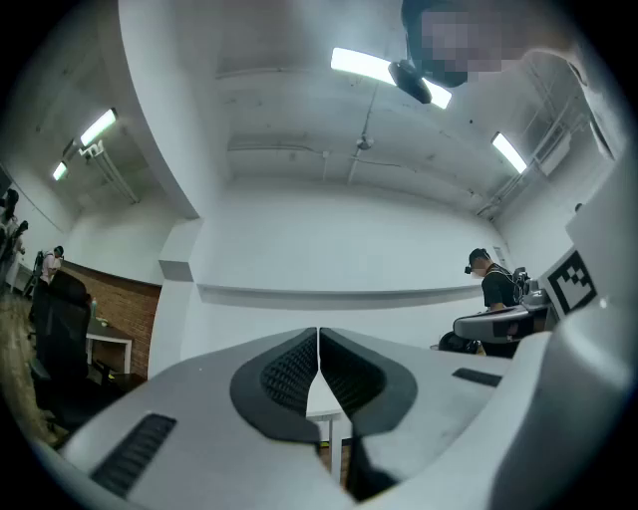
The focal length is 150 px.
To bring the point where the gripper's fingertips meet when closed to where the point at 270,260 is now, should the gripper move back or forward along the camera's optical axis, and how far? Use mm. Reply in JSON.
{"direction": "forward", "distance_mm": 1310}

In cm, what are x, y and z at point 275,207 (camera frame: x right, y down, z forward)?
(-51.5, -58.0, 176.1)

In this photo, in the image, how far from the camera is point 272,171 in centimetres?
200.1

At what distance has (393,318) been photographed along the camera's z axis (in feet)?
4.657

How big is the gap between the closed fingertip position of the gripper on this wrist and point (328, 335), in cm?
1.3

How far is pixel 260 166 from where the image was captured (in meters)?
1.912

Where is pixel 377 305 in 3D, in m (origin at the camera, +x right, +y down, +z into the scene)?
(0.623, 0.528, 1.473)

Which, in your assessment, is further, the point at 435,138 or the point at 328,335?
the point at 435,138

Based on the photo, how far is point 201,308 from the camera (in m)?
1.240

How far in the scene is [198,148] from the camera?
1107 millimetres

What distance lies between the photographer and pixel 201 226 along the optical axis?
130.8cm

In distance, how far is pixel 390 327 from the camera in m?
1.371

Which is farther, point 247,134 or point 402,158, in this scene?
point 402,158

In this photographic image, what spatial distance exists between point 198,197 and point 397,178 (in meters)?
2.672

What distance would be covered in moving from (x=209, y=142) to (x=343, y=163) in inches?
66.60

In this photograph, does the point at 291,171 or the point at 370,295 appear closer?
the point at 370,295

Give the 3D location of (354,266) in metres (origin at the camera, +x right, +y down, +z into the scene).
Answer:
(0.369, 0.116, 1.490)

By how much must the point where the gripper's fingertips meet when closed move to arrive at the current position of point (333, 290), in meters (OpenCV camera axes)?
(0.135, 0.270, 1.237)

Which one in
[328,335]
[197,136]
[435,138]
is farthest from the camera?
[435,138]

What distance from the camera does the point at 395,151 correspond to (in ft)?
6.139

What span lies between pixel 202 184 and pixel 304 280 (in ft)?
4.941

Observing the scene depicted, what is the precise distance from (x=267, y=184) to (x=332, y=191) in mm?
924

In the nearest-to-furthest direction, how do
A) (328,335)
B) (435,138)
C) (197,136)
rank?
1. (328,335)
2. (197,136)
3. (435,138)

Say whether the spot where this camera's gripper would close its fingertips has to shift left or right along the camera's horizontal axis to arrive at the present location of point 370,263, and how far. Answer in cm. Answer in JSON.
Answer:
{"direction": "right", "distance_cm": 54.3}

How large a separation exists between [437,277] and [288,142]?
2575mm

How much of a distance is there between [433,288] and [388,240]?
774 millimetres

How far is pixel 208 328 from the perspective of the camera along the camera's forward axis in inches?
46.11
